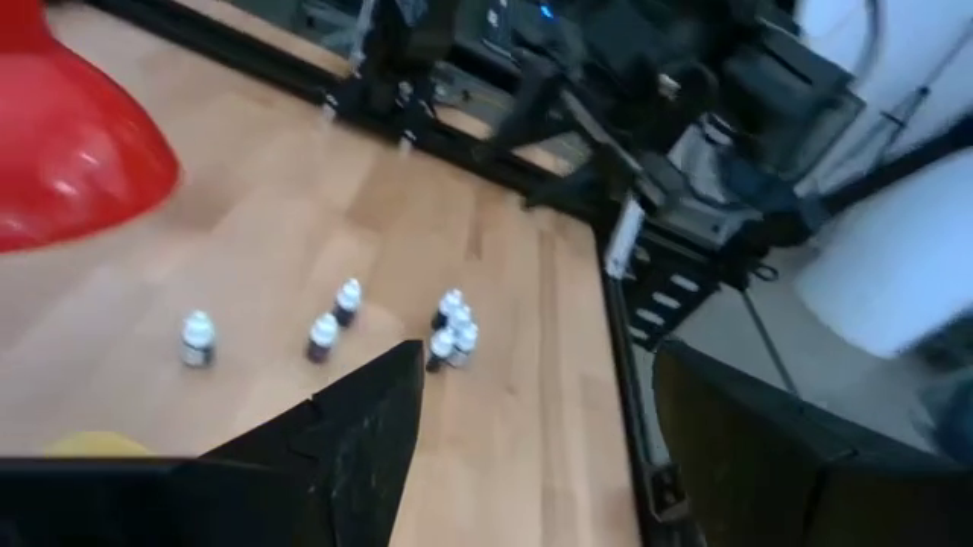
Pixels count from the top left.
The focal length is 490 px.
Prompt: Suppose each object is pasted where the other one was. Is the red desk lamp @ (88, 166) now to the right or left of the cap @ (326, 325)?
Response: right

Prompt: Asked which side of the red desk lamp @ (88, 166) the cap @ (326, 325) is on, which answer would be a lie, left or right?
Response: left

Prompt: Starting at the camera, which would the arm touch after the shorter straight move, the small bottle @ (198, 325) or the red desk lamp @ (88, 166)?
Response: the red desk lamp

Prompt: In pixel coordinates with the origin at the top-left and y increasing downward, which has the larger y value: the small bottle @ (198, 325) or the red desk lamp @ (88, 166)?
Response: the small bottle

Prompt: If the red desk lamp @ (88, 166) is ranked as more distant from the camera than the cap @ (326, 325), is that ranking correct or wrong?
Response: wrong

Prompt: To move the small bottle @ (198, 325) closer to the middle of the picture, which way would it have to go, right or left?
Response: right

